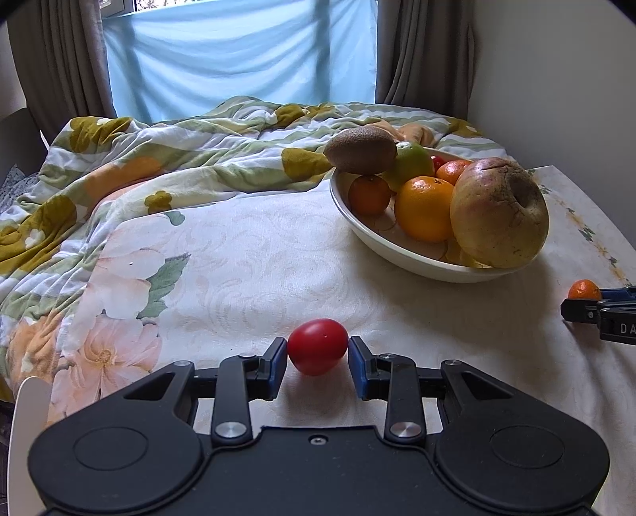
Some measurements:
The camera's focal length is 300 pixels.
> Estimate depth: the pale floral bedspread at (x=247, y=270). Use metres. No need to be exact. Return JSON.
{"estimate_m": 0.22}
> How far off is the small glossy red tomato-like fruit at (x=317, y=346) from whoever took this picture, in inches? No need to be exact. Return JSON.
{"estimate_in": 5}
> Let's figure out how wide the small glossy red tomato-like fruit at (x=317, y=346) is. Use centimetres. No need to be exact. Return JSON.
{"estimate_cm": 3}
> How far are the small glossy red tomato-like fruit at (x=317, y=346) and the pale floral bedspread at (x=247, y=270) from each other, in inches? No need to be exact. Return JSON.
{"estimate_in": 4}
